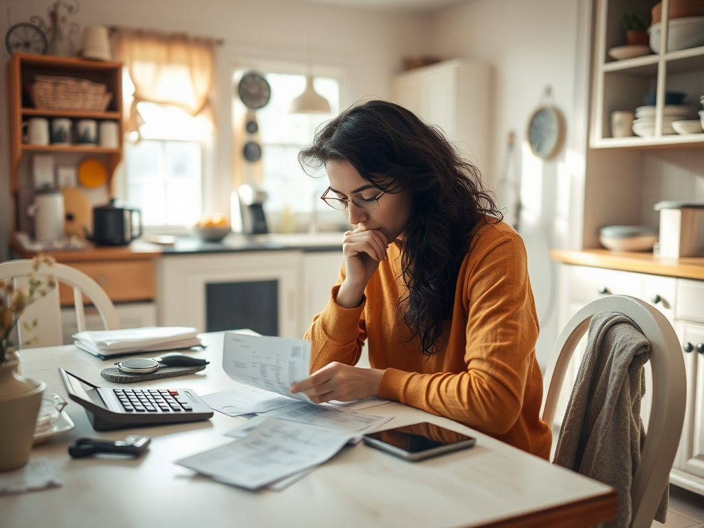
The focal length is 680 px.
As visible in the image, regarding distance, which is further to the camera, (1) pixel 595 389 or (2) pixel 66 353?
(2) pixel 66 353

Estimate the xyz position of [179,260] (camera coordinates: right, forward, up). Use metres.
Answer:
(-0.87, 3.44, 0.02)

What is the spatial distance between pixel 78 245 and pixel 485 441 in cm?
279

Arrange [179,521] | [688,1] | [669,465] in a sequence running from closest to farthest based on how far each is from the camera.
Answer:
[179,521]
[669,465]
[688,1]

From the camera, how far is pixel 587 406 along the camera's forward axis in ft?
4.16

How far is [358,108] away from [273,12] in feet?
10.6

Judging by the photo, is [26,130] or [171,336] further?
[26,130]

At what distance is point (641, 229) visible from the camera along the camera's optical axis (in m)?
3.10

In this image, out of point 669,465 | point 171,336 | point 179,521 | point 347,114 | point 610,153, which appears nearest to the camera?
point 179,521

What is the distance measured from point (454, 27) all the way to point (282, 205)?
1.71 meters

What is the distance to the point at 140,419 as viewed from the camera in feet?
3.62

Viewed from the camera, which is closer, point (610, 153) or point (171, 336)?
point (171, 336)

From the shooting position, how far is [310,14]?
4469 mm

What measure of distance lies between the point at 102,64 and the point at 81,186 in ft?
2.37

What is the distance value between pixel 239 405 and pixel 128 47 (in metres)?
3.23

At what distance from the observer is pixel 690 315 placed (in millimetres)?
2475

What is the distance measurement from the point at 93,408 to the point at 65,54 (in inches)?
129

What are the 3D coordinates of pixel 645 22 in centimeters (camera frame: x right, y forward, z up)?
(131, 304, 108)

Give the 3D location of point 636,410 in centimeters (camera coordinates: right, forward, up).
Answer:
(51, 121, -26)

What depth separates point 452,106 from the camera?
425cm

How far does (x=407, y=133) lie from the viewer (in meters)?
1.40

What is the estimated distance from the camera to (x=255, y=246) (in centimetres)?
366

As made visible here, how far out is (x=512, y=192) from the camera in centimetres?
421
